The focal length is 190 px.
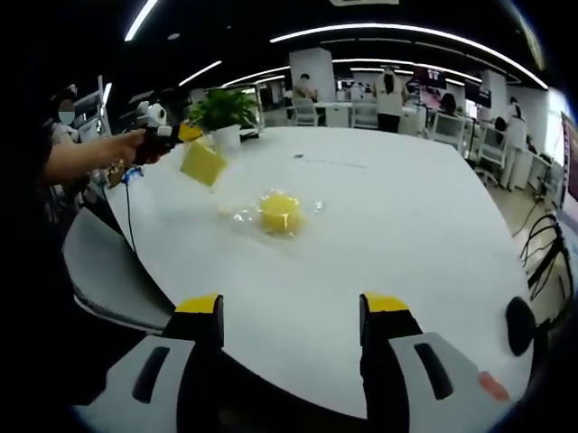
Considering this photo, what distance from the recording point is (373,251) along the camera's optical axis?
278mm

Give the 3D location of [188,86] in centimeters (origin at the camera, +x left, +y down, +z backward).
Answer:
(311.1, -386.0, -421.8)

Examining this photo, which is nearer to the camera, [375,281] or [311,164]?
[375,281]

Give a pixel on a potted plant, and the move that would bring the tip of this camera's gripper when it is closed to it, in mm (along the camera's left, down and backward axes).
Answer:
(221, 108), offset (332, -541, -622)

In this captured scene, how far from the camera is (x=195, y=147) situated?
33.1cm

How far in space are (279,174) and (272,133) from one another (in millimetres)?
671

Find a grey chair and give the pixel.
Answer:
(108, 261)

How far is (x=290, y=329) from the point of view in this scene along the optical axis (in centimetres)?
19.6

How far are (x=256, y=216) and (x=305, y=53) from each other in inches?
231.05

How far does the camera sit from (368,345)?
69 mm

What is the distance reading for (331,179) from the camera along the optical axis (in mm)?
493

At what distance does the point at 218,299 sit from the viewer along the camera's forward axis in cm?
9.5

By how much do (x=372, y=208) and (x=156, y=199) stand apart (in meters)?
0.678

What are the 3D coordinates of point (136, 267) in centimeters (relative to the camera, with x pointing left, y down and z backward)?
(34.1, 12.0, -30.8)

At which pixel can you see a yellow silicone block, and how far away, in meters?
(280,212), 0.330 meters

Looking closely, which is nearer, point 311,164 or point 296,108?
point 311,164

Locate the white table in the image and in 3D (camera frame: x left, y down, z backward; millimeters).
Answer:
[398, 225], at (-200, 22, -315)

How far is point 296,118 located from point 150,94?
459.3 cm

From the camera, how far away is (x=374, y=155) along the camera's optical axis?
61.5cm

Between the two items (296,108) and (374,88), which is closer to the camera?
(374,88)

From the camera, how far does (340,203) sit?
1.304ft
